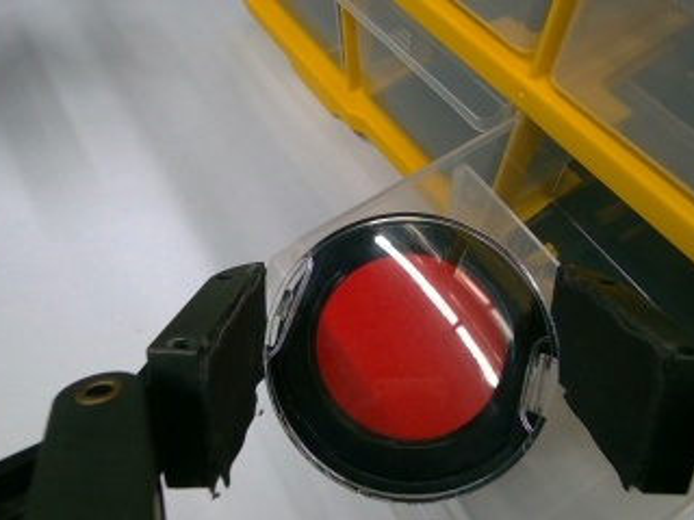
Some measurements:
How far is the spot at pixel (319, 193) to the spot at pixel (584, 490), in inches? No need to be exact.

8

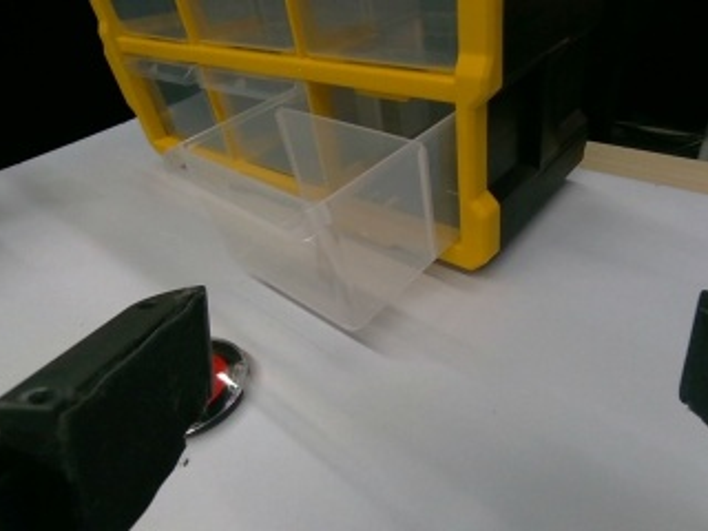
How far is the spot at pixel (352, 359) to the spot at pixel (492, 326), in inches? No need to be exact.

3

